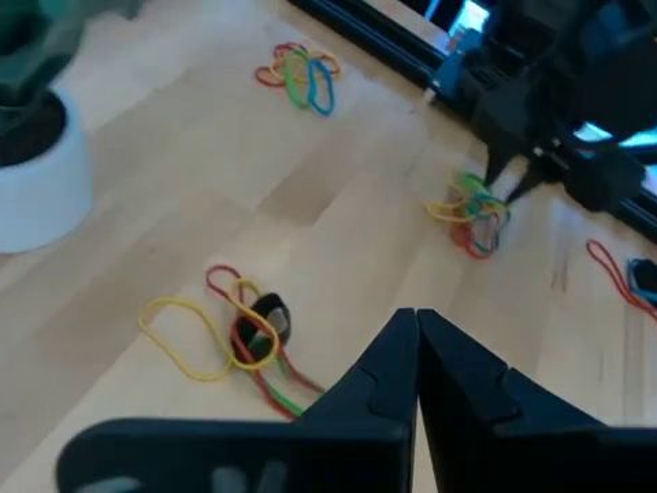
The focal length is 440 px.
depth at the point at (10, 44) (centimetres): 20.8
depth reading for the point at (10, 338) (centimetres): 27.1
distance the point at (305, 34) to the point at (341, 132) (centimetres): 16.3
depth of the point at (630, 381) (centimetres): 40.8
the point at (305, 34) camera range (centimetres): 54.5
range the point at (630, 381) to the point at (284, 267) (centimetres): 35.3
closer to camera (the point at (366, 318) vs the point at (341, 132)): point at (366, 318)
